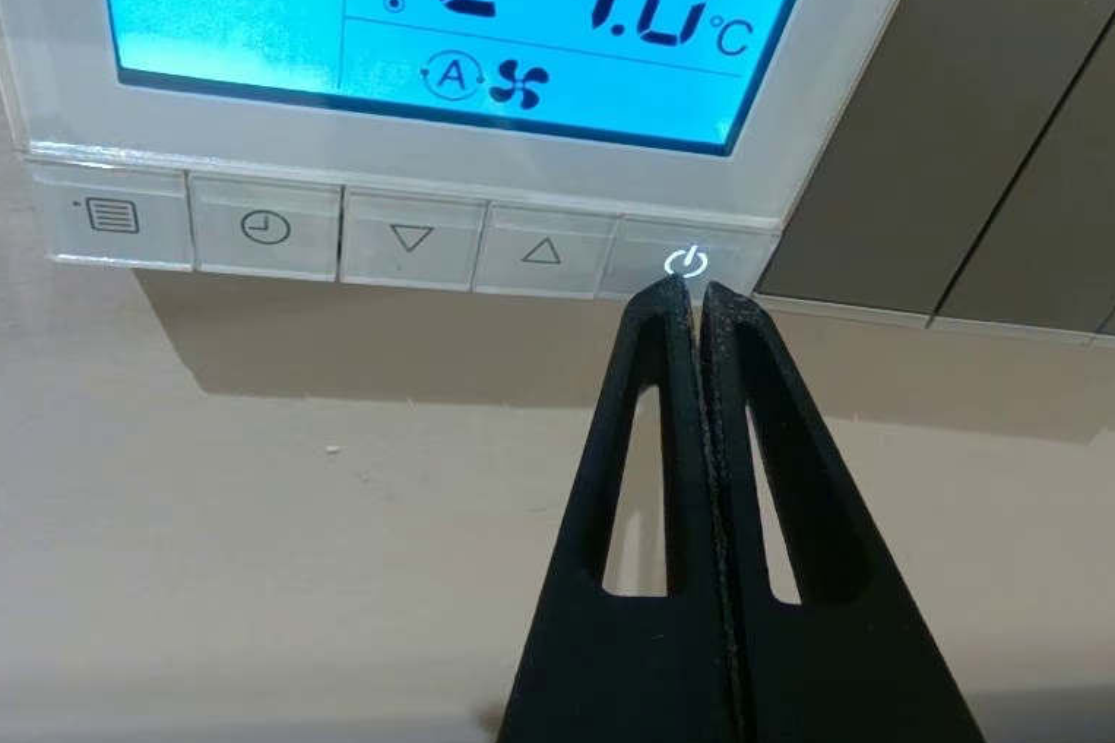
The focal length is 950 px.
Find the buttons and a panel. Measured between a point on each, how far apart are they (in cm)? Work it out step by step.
Buttons: at (409, 242), depth ≈ 11.5 cm
Panel: at (411, 149), depth ≈ 10.5 cm
Difference across the image ≈ 1.0 cm
Depth difference = 11.5 − 10.5 = 1.0 cm
Distance = √(difference across the image² + depth difference²) = √(1.0² + 1.0²) = 1.4 cm
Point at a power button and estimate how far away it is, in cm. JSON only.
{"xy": [687, 259], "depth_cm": 12.2}
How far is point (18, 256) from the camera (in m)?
0.128
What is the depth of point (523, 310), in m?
0.150
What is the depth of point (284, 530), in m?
0.188
